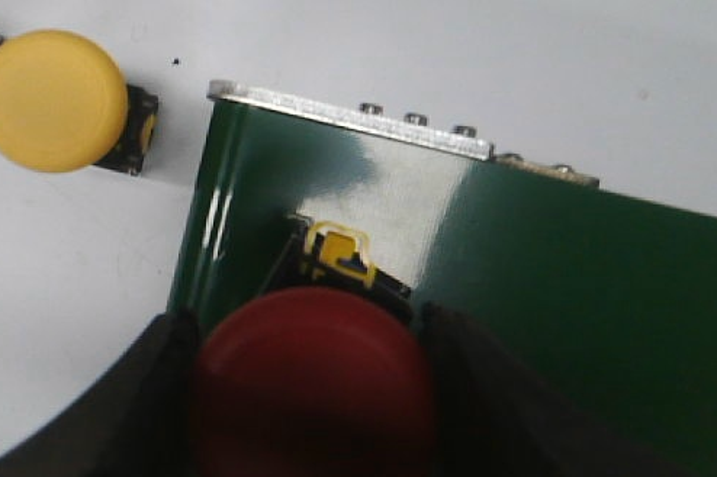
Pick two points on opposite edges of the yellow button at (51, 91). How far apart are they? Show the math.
Actual span ≈ 3.7 cm
Endpoints: (51, 31), (51, 171)
Apparent span = 171 - 31 = 140 px
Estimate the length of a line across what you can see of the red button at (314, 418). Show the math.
Actual span ≈ 3.8 cm
Endpoints: (192, 418), (434, 418)
Apparent span = 434 - 192 = 242 px
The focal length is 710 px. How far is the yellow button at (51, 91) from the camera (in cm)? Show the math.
Depth = focal length · actual span / apparent span = 710 · 3.7 / 140 = 18.8 cm
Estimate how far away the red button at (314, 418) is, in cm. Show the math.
Depth = focal length · actual span / apparent span = 710 · 3.8 / 242 = 11.1 cm
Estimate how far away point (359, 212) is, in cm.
20.0
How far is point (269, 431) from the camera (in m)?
0.11
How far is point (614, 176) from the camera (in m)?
0.28
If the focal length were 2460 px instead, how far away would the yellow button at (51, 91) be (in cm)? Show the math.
Depth = focal length · actual span / apparent span = 2460 · 3.7 / 140 = 65.0 cm
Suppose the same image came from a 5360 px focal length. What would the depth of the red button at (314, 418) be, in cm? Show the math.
Depth = focal length · actual span / apparent span = 5360 · 3.8 / 242 = 84.2 cm
